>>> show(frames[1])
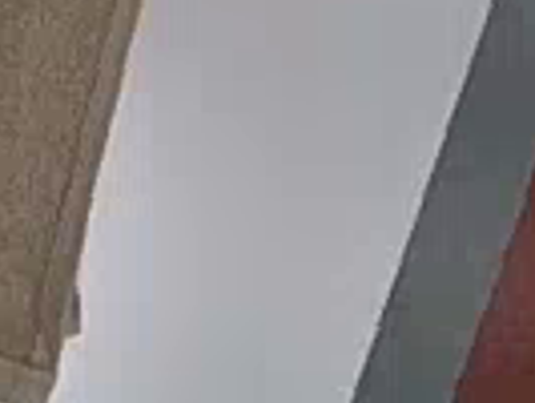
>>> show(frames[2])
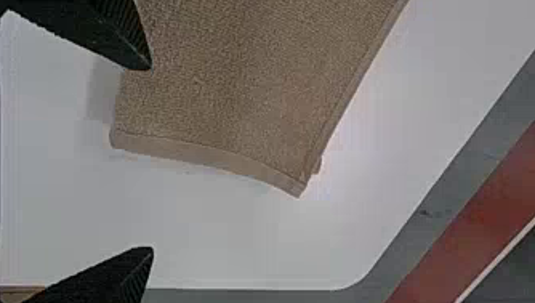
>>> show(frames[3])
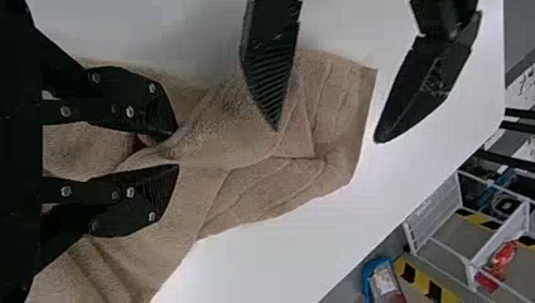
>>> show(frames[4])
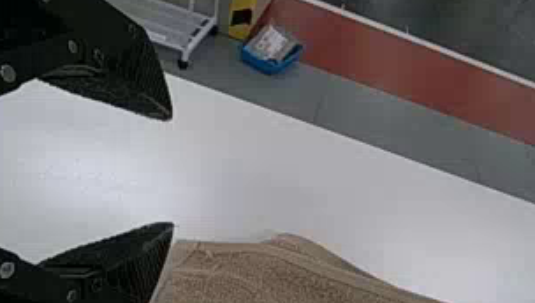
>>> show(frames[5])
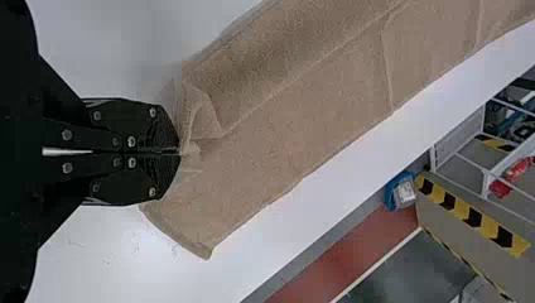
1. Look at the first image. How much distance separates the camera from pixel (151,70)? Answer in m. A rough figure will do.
0.28 meters
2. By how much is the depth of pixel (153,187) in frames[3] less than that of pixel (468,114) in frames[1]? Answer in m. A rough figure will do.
1.70 meters
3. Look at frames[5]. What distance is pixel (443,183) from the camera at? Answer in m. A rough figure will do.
2.11 meters
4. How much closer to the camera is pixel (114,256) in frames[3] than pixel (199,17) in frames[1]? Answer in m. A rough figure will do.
0.06 meters
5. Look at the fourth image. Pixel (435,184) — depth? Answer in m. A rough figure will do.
0.37 meters
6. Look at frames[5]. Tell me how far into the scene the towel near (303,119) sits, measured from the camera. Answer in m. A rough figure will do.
0.37 meters
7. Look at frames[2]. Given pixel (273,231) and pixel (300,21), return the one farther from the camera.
pixel (273,231)
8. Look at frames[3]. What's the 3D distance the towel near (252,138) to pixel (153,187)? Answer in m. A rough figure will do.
0.10 meters
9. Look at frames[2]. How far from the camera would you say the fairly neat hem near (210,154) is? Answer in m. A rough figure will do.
0.27 meters
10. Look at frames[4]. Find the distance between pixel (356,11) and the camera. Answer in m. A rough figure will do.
2.85 meters
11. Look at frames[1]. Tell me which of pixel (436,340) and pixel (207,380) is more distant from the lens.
pixel (436,340)
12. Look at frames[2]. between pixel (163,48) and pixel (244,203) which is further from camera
pixel (244,203)
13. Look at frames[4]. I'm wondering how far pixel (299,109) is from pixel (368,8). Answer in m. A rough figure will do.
1.62 meters
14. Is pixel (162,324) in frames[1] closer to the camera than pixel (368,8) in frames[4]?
yes
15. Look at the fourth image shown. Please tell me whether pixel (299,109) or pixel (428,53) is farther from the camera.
pixel (428,53)
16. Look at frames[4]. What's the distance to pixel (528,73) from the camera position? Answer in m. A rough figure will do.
2.85 meters
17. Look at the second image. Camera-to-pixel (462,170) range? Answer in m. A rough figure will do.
1.73 meters
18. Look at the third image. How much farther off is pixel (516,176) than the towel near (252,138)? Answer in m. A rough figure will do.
1.89 meters
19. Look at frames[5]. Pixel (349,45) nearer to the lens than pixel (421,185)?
yes
